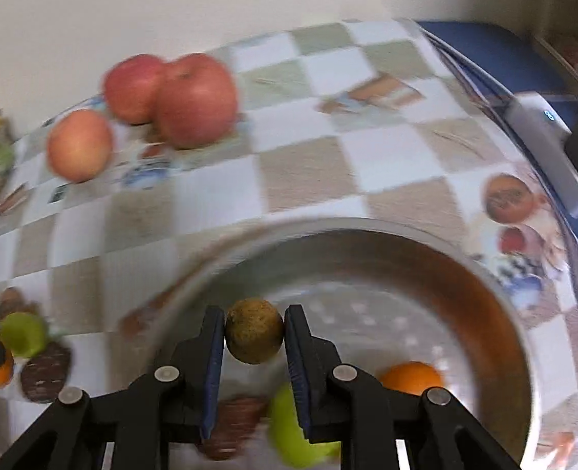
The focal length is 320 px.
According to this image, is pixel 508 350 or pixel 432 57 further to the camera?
pixel 432 57

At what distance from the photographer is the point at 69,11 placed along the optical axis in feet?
0.715

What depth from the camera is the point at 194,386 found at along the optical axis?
7.3cm

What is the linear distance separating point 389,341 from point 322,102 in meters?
0.201

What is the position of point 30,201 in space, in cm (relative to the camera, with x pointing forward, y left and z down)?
(25.8, 28.1, -3.8)

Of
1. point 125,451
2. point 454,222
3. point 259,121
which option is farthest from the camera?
point 259,121

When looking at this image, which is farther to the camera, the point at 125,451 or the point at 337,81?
the point at 337,81

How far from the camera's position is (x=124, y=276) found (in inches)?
7.93

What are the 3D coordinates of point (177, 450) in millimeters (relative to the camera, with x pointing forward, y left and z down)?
(144, 61, 127)

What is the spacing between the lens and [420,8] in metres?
0.303

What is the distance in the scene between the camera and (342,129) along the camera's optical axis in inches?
9.23

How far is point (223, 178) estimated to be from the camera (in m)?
0.226

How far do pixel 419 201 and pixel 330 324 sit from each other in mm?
97

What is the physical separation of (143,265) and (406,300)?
174 millimetres

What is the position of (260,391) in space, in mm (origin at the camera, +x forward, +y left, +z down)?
(164, 14, 89)

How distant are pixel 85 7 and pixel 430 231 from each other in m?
0.398

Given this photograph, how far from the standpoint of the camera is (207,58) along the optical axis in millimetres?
210

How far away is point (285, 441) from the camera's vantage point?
12.8 cm

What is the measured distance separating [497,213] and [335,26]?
0.258m

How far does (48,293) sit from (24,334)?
48 mm

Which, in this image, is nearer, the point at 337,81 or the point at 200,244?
the point at 200,244

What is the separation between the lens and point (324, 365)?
0.278 feet

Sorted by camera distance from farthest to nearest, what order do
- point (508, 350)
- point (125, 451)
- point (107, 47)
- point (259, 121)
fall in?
point (107, 47) → point (259, 121) → point (508, 350) → point (125, 451)
